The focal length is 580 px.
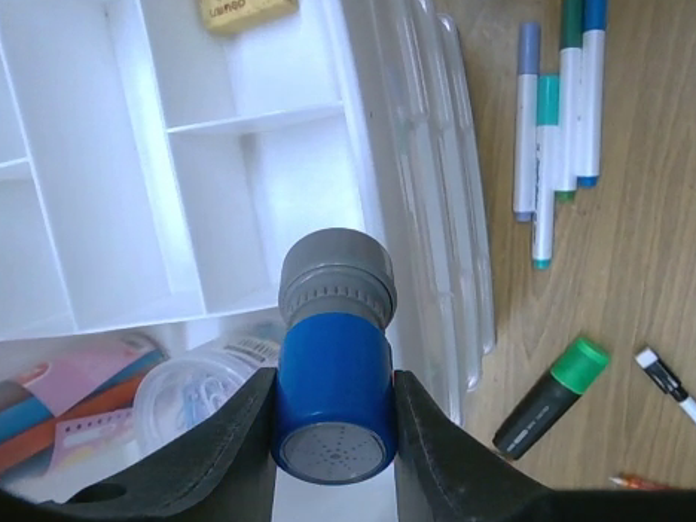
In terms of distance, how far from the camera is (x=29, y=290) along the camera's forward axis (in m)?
0.25

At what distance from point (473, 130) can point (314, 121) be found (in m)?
0.20

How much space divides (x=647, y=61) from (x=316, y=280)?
304 mm

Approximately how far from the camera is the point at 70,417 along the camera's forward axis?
21.2 cm

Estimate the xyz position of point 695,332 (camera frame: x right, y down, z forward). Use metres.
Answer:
(0.227, 0.046, 0.370)

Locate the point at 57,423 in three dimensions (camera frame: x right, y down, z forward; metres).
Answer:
(-0.105, 0.059, 0.207)

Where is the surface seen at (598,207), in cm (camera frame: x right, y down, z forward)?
(16.4, -3.5, 37.8)

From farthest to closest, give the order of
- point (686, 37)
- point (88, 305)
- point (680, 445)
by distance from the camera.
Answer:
point (680, 445) > point (686, 37) > point (88, 305)

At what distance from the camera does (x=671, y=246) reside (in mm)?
367

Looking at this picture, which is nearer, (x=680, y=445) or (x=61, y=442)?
(x=61, y=442)

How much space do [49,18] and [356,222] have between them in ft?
0.43

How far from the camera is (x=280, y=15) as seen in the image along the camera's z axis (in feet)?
0.71

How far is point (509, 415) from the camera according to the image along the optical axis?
1.391 ft

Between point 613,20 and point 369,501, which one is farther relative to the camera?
point 613,20

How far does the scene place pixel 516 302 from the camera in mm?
408

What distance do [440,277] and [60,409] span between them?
0.17 metres

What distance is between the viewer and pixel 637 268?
0.38 m

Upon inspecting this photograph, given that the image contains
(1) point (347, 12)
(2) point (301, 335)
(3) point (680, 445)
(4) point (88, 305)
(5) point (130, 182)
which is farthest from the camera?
(3) point (680, 445)

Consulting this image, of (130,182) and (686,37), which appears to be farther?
(686,37)

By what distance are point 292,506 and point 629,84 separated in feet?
1.03

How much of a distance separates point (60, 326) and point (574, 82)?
0.32m

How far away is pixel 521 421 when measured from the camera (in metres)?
0.41

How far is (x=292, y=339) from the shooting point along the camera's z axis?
138 mm
